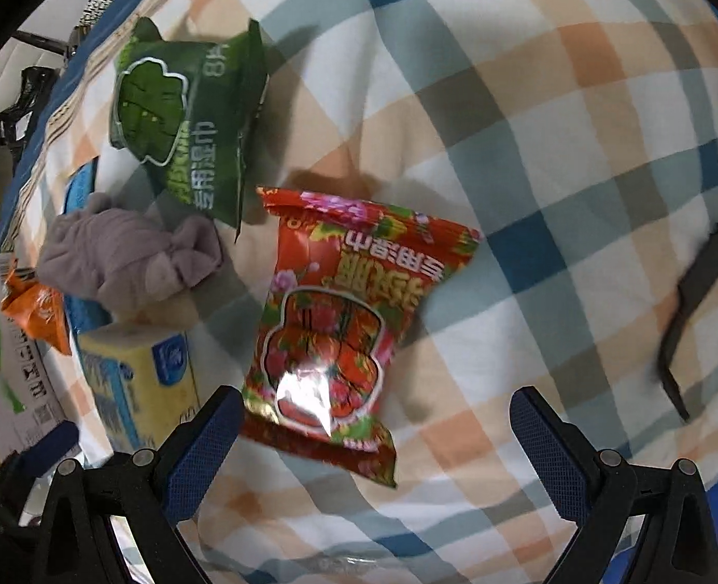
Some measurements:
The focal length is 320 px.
[INFO] lens-to-mauve cloth at x=125, y=255 distance: 12.1cm
[INFO] lens-to-red flowered pack at x=342, y=328 distance: 11.6cm
[INFO] lens-to-point at x=563, y=147 distance: 9.1cm
[INFO] lens-to-point at x=565, y=350 distance: 10.8cm
[INFO] lens-to-point at x=217, y=97 distance: 9.9cm
